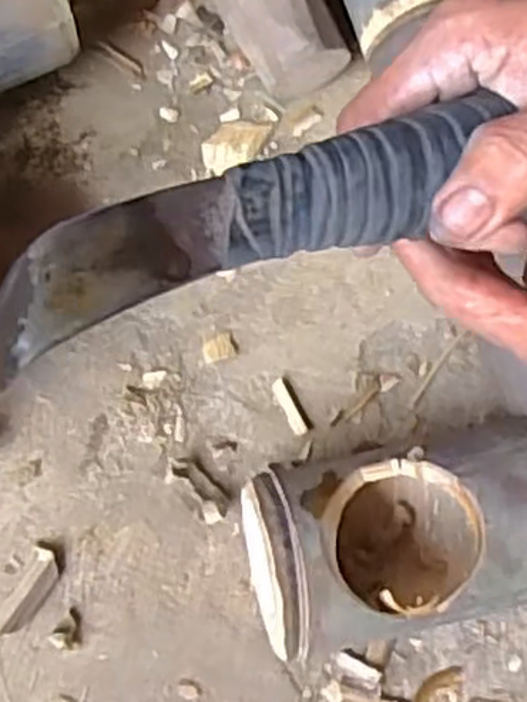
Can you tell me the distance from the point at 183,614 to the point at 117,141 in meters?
0.255

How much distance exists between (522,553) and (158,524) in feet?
0.551

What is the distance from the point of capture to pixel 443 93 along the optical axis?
279 mm

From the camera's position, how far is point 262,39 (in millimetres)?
497

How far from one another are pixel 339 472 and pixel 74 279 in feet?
0.699

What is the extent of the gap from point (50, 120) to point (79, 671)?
0.960ft

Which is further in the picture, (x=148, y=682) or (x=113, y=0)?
(x=113, y=0)

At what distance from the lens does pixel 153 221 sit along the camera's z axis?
24.1cm

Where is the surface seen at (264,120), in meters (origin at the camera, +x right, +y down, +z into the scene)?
(0.000, -0.133, 0.529)

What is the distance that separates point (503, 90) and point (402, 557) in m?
0.264

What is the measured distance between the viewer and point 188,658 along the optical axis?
451 millimetres

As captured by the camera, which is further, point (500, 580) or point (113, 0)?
point (113, 0)

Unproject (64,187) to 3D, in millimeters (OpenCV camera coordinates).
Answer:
(-111, -92, 506)

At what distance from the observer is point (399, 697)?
0.459m

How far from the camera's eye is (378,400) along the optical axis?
1.624 ft

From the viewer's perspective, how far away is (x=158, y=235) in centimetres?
24.5

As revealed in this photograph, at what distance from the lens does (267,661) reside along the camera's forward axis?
457 mm

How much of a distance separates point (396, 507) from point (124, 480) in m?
0.134

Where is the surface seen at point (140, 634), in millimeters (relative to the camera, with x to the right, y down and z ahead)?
(-59, 133, 450)

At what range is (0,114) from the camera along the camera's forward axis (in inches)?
20.15
